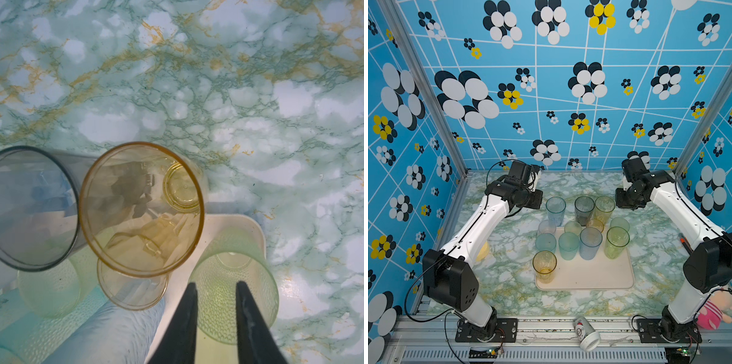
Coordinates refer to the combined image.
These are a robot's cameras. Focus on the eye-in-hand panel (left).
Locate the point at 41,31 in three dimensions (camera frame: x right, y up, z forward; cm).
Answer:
(-18.6, 19.2, 30.7)

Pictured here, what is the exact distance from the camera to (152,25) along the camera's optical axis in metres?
0.27

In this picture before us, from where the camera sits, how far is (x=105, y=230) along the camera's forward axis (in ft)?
0.52

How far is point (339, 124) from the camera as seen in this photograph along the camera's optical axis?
0.21 m

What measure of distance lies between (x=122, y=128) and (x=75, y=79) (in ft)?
0.30

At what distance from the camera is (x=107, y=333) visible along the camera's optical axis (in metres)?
0.20

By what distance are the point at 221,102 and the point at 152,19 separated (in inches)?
5.25

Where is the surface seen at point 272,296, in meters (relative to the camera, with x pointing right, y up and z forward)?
(0.074, -0.087, 0.158)

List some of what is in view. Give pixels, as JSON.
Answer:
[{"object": "short green glass", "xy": [230, 258]}]

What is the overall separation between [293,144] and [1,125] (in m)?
0.41

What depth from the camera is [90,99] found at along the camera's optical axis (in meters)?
0.30

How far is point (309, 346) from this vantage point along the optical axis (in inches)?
9.78

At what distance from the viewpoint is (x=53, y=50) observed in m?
0.31

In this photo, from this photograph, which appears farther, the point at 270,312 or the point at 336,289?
the point at 336,289

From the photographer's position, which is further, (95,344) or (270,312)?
(95,344)

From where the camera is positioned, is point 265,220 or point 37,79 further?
point 37,79

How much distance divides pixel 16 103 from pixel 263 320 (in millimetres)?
396

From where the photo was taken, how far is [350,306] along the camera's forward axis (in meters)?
0.23
